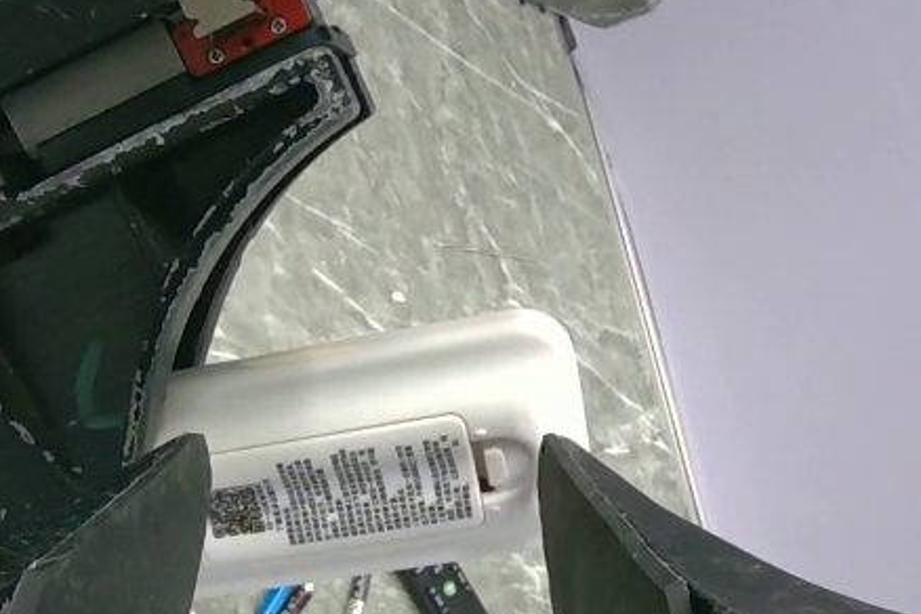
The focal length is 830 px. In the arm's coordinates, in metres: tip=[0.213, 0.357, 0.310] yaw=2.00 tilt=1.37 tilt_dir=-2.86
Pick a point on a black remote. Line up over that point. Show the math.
Black remote: at (440, 591)
Going straight down, the gripper lands at: (354, 464)
Gap right in the picture ≈ 0.240 m
Gap up in the picture ≈ 0.041 m, after correcting for the viewing angle (in raw pixels, the point is below the landing spot)
Picture right, in the arm's axes = (cos(yaw), sin(yaw)) = (cos(2.00), sin(2.00)) = (-0.416, 0.909)
Picture up, in the arm's axes = (-sin(yaw), cos(yaw)) = (-0.909, -0.416)
Move = gap right * picture right + gap up * picture up = 0.240 * (-0.416, 0.909) + 0.041 * (-0.909, -0.416) = (-0.137, 0.201) m
Goal = tip + move = (0.213, 0.357) + (-0.137, 0.201) = (0.076, 0.558) m
Distance to move = sqrt((-0.137)^2 + 0.201^2) = 0.243 m
Lined up already (within 0.02 m)? 0.243 >= 0.02, so no
